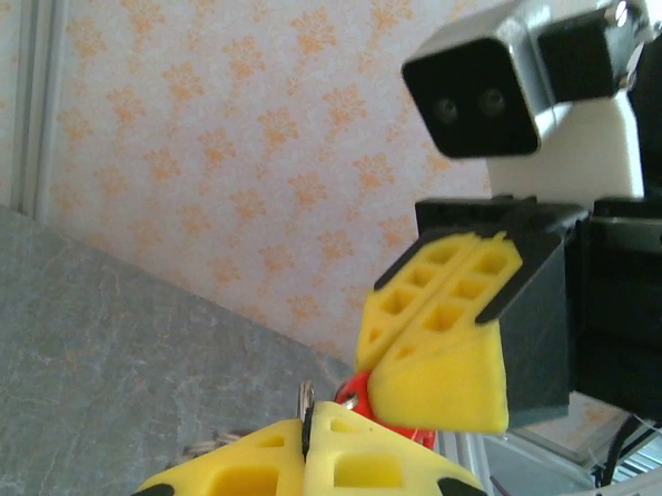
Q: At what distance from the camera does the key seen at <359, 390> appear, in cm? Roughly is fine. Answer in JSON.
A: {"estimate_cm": 12}
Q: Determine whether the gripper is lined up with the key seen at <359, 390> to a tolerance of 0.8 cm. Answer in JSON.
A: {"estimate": false}
